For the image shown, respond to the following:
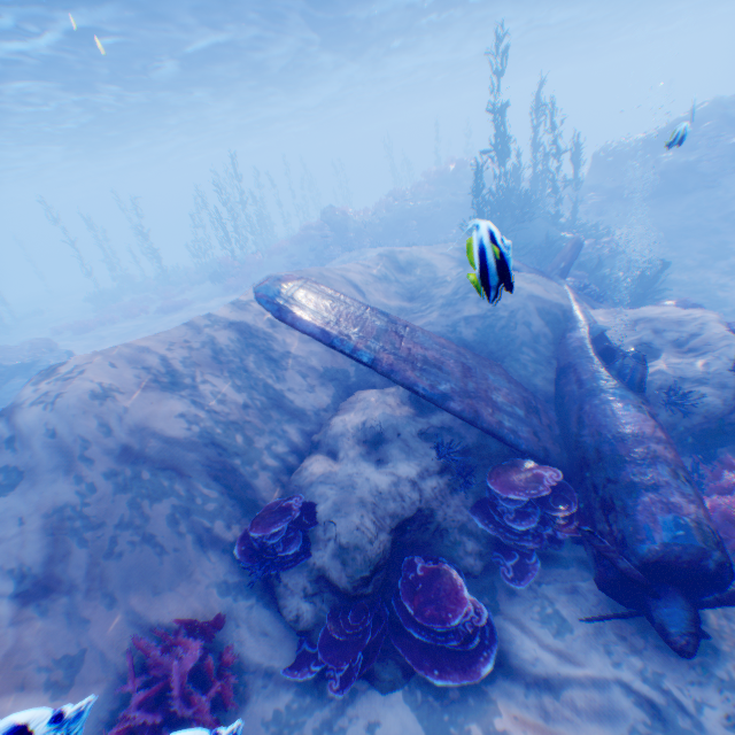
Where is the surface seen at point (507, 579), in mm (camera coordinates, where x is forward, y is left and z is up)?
(5484, -2082, -3162)

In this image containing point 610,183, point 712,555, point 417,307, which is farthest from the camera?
point 610,183

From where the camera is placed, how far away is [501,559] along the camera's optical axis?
5695 millimetres

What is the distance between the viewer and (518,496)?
537 cm

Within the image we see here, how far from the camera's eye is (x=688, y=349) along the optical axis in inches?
313

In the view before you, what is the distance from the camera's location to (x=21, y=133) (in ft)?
86.1

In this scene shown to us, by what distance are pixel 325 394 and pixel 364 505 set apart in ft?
10.2

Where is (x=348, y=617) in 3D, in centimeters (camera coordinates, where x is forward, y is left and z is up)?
(491, 25, -334)

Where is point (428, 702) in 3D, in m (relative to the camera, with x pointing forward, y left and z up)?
(4.51, -0.75, -4.11)

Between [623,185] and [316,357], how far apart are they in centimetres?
2130

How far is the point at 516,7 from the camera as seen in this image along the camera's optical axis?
24891mm

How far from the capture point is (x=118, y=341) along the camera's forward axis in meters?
20.2

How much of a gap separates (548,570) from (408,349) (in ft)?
13.6

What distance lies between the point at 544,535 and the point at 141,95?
3314 cm

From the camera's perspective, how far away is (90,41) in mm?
16203

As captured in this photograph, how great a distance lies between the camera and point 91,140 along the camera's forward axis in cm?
3266

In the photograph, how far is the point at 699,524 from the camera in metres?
4.50

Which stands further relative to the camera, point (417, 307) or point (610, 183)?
point (610, 183)

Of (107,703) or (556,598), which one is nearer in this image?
(107,703)

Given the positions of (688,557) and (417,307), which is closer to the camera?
(688,557)

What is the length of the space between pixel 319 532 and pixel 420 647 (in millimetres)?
1971

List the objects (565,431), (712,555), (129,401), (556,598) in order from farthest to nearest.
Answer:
(565,431), (129,401), (556,598), (712,555)

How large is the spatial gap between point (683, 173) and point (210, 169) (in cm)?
8589
